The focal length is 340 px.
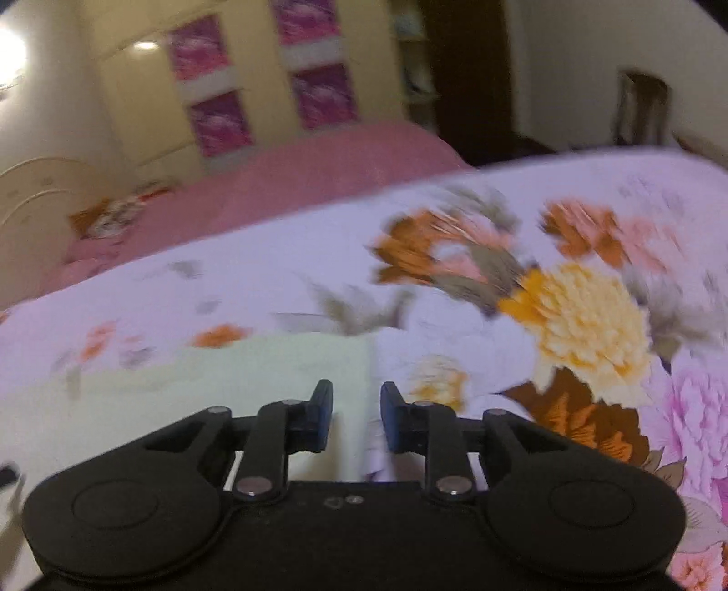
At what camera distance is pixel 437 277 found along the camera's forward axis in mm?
257

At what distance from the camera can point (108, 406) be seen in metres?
0.213

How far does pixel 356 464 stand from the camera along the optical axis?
0.157 m

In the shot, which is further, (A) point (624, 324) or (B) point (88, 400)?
(B) point (88, 400)

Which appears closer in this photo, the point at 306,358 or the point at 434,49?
the point at 306,358

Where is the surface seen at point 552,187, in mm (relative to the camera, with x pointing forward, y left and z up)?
(330, -223, 142)

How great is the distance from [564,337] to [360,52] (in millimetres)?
2366

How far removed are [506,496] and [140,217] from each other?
2064mm

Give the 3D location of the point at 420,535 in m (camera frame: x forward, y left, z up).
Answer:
(0.044, -0.009, -0.036)

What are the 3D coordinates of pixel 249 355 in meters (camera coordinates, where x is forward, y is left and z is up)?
(0.226, 0.077, -0.032)

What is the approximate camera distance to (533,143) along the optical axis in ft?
8.682

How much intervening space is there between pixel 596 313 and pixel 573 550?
0.693 ft

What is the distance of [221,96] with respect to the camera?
72.23 inches

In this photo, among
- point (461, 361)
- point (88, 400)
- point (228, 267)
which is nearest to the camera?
point (461, 361)

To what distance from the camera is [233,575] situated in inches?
1.34

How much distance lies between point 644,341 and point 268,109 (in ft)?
7.922

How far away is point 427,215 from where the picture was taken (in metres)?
0.327

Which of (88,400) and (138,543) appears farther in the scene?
(88,400)

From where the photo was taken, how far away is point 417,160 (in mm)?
1185

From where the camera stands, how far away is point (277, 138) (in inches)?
83.33

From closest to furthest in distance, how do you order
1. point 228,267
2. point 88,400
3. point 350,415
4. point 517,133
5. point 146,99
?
point 350,415, point 88,400, point 228,267, point 146,99, point 517,133

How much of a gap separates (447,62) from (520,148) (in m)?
1.035

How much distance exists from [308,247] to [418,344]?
6.51 inches
